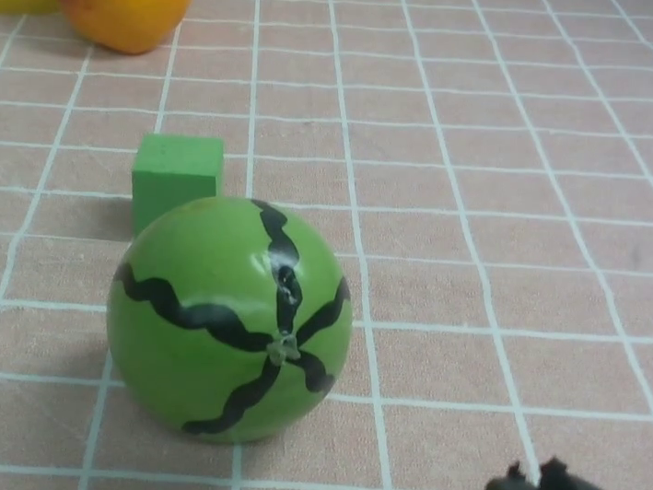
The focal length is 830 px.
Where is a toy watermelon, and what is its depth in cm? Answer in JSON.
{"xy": [228, 296], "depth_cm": 22.9}
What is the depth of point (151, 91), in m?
0.46
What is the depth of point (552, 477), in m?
0.11
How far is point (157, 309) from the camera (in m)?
0.23
